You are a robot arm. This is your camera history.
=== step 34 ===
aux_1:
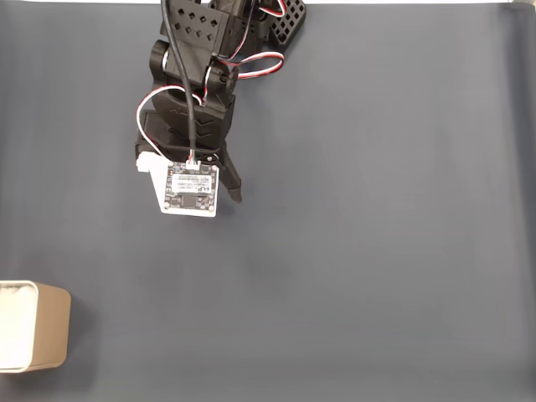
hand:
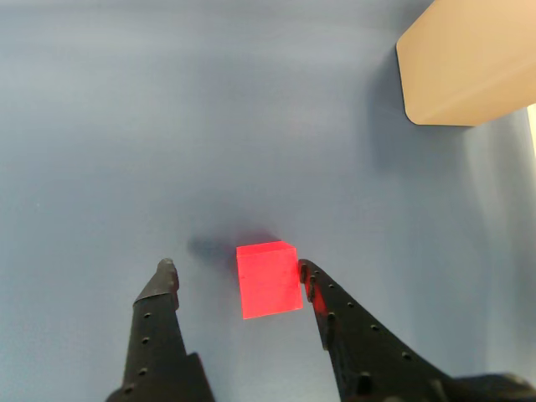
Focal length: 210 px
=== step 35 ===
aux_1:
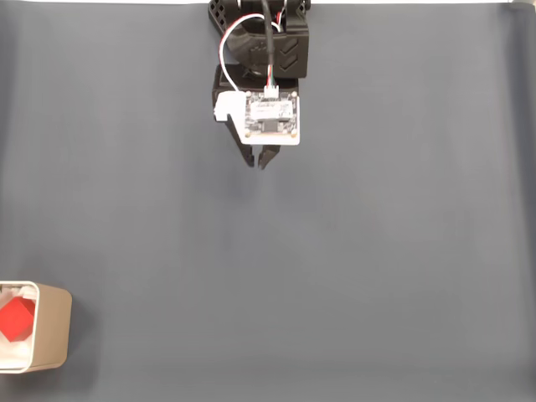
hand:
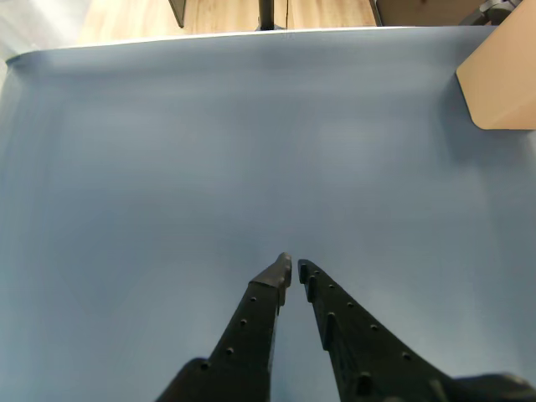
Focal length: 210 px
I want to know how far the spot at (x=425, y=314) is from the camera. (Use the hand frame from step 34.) 179 millimetres
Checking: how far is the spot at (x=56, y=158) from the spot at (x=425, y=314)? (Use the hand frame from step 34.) 316 millimetres
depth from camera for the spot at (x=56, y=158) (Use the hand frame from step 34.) 141 millimetres
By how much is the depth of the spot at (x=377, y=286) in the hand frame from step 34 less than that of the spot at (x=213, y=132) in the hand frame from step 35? 34 millimetres
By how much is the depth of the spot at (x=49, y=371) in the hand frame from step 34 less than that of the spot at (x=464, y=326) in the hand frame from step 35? 25 millimetres
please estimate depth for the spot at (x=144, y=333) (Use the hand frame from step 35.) 172 millimetres
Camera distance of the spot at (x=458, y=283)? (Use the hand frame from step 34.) 184 millimetres
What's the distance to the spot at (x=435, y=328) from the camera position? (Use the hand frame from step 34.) 181 millimetres
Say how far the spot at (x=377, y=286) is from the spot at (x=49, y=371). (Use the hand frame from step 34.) 256 millimetres
